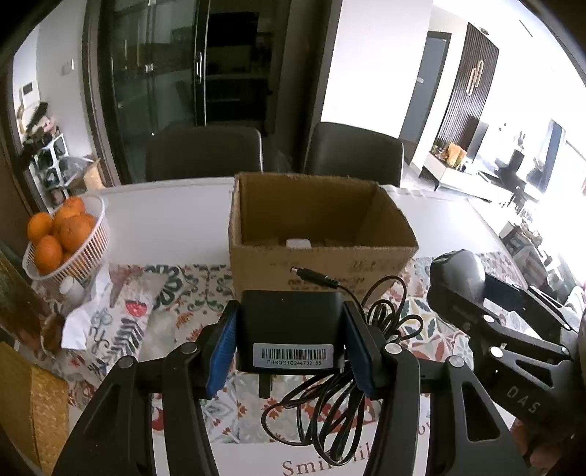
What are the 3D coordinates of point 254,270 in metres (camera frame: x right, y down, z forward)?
(-0.041, 0.024, 0.254)

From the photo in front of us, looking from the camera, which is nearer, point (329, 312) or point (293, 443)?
point (329, 312)

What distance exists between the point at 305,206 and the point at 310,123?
45.79 inches

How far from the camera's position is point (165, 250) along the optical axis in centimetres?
39.5

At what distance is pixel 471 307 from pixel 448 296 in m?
0.018

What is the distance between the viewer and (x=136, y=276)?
28.5 centimetres

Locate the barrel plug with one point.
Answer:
(311, 276)

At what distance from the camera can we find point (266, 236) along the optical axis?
417 mm

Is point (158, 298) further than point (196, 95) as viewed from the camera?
No

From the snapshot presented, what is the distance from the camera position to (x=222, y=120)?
267.6 centimetres

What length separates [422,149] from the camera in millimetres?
2391

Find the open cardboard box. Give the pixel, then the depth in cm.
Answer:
(322, 260), 25.0 cm

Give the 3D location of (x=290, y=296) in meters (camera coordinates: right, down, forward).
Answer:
(0.000, 0.023, 0.106)

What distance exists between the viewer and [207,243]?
0.421 metres

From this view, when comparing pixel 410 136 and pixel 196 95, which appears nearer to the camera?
pixel 196 95

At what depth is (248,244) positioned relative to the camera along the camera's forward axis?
1.361ft

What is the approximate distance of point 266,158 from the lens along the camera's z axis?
1655mm

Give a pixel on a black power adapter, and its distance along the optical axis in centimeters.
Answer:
(291, 331), 9.9 centimeters

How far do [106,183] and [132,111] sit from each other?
1.981ft

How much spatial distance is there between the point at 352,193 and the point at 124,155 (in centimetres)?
172.1
